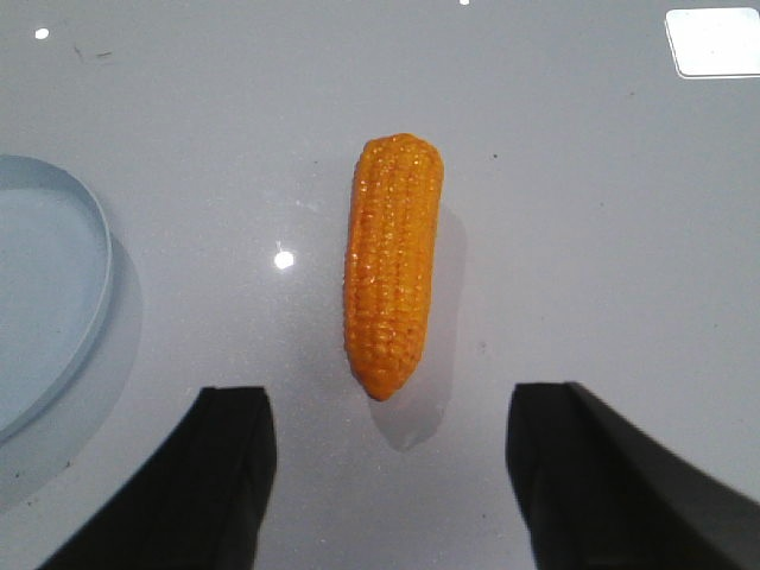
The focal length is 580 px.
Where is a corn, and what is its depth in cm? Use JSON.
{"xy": [393, 261], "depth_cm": 26.4}
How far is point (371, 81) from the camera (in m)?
0.379
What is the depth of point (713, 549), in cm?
6.5
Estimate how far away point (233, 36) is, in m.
0.411
